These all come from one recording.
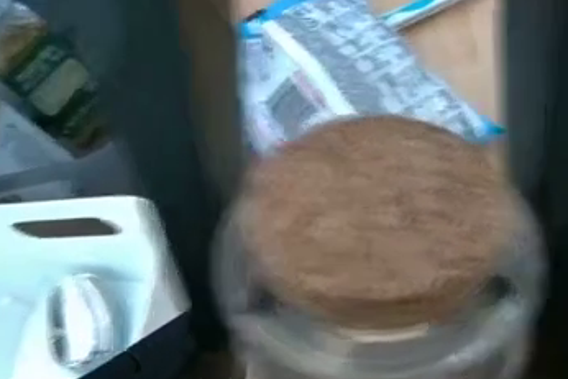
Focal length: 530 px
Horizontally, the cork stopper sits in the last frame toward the right.
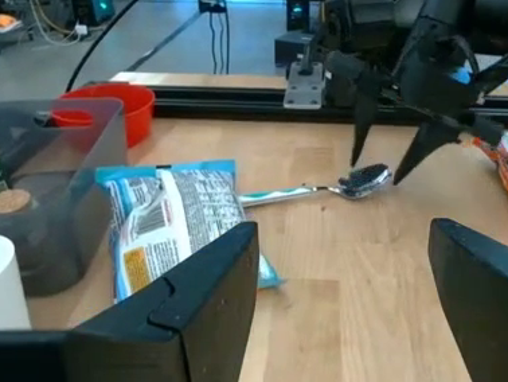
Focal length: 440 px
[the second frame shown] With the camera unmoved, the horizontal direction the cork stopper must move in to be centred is right.
